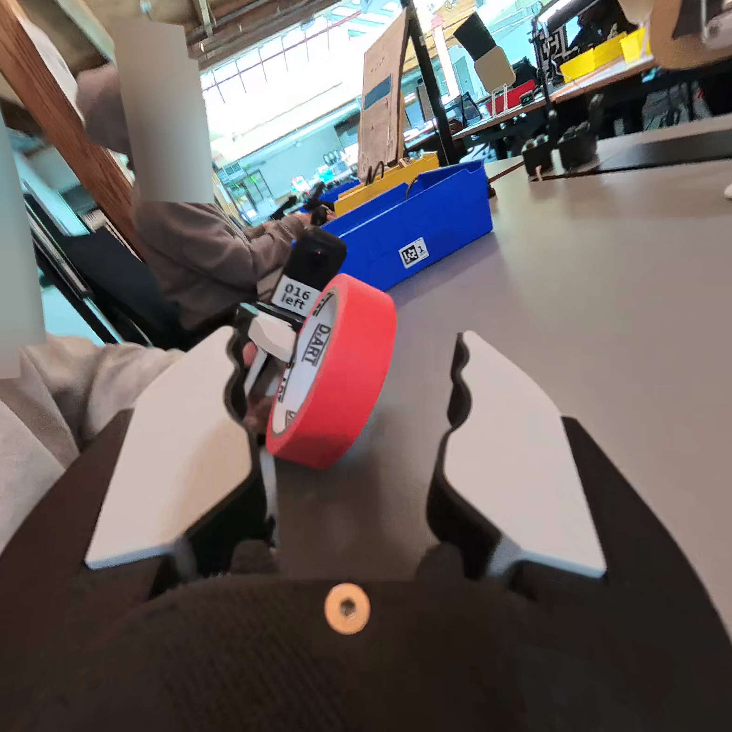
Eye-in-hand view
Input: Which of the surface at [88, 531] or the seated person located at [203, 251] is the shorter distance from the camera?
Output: the surface at [88, 531]
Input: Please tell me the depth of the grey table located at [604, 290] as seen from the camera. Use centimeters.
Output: approx. 32.4 centimeters
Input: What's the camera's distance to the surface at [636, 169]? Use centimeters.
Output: approx. 54.0 centimeters
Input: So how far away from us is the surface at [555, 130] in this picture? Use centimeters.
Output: approx. 72.3 centimeters
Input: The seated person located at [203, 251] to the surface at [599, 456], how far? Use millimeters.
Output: approx. 1062 millimeters
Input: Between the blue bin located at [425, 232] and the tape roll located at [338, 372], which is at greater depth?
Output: the blue bin
